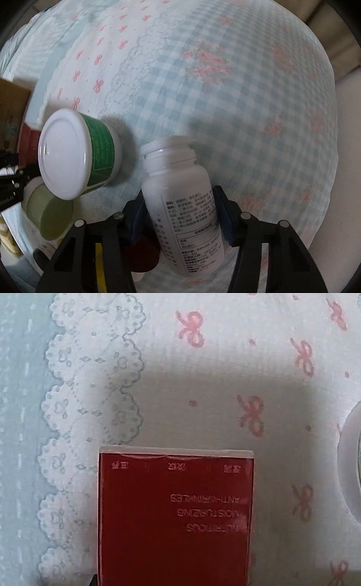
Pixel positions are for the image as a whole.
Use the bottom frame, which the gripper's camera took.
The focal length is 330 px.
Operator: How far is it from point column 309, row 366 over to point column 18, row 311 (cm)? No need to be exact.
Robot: About 12 centimetres, straight-line.
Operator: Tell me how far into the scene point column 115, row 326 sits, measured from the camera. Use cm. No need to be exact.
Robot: I'd estimate 12 centimetres.
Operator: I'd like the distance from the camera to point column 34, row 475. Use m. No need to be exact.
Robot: Roughly 0.11 metres.
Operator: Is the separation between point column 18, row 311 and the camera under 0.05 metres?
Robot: No.
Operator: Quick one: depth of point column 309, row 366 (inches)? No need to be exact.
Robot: 5 inches from the camera.
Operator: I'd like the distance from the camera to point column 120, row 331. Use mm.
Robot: Looks like 123 millimetres.
